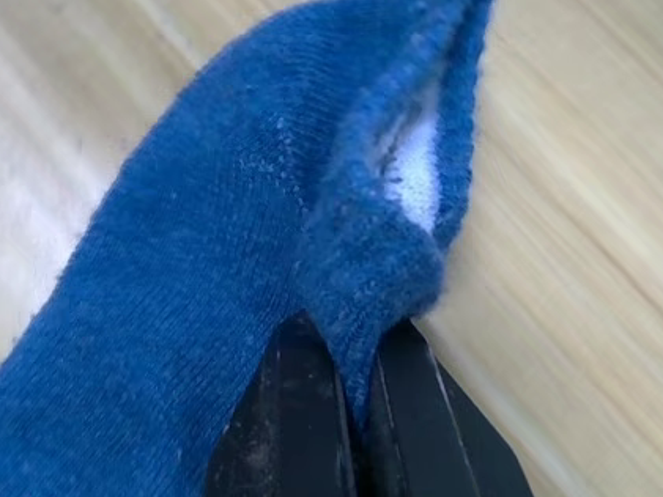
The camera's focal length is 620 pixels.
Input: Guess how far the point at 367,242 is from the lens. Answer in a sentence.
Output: The point at 367,242 sits 85 mm from the camera.
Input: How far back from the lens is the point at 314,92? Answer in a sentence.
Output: Judging by eye, the point at 314,92 is 106 mm from the camera.
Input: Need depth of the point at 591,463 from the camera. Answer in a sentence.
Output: The camera sees the point at 591,463 at a depth of 109 mm.
